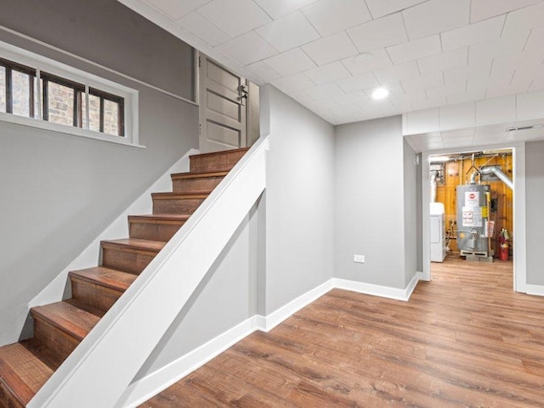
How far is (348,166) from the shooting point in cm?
399

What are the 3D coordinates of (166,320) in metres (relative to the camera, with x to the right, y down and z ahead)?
(-0.61, 0.68, 1.65)

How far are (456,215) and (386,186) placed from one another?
453 cm

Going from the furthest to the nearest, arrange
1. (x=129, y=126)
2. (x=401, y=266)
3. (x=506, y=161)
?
(x=506, y=161) → (x=401, y=266) → (x=129, y=126)

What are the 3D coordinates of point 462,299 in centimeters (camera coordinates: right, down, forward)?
(245, 123, 368)

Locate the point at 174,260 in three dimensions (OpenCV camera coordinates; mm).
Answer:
(-577, 333, 1676)

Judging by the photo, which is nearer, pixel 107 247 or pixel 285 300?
pixel 107 247

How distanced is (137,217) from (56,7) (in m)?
1.74

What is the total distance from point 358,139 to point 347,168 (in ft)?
1.35

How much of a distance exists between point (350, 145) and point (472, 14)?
224 centimetres

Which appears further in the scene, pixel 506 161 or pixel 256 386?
pixel 506 161

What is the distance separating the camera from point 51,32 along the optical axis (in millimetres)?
2144

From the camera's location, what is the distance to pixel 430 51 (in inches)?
85.6

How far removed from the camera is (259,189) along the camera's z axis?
257 centimetres

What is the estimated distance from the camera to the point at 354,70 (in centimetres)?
247

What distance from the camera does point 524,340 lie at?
2.58 meters

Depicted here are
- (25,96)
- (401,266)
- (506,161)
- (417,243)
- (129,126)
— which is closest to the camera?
(25,96)

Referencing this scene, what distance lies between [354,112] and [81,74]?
112 inches

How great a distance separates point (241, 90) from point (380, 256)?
305cm

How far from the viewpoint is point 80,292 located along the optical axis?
79.8 inches

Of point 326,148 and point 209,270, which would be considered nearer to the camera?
point 209,270

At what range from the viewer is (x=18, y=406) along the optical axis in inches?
50.4

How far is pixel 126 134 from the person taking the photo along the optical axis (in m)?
2.71
